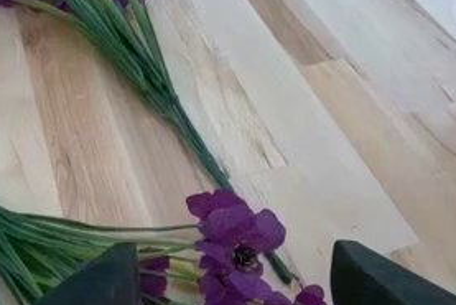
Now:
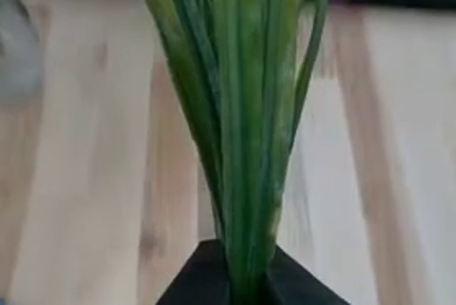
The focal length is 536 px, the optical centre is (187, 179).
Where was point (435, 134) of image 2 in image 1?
out of view
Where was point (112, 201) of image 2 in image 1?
out of view
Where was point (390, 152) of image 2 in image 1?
out of view
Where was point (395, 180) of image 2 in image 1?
out of view
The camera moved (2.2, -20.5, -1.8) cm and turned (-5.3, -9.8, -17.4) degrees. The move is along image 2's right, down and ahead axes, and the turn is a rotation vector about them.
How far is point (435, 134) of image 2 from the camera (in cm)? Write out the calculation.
Same point in image 1: out of view, so can't triangulate
Depth ≈ 47.7 cm
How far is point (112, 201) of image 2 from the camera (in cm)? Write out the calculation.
Same point in image 1: out of view, so can't triangulate
Depth ≈ 41.3 cm
